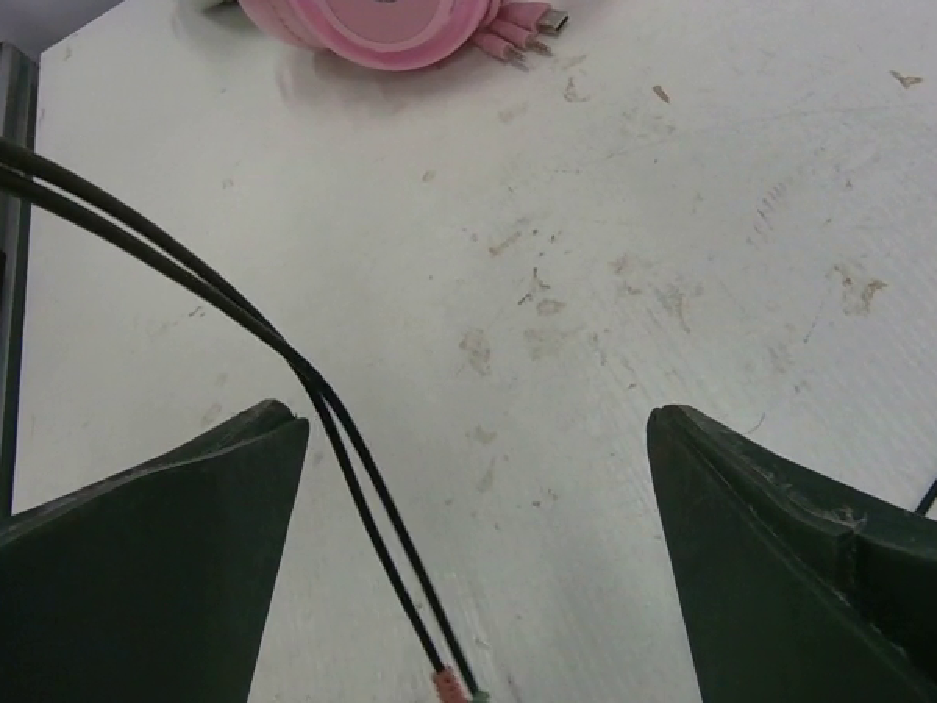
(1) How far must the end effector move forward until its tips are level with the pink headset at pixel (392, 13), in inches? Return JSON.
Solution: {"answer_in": 9.1}
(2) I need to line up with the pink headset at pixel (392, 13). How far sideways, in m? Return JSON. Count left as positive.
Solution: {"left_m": 0.040}
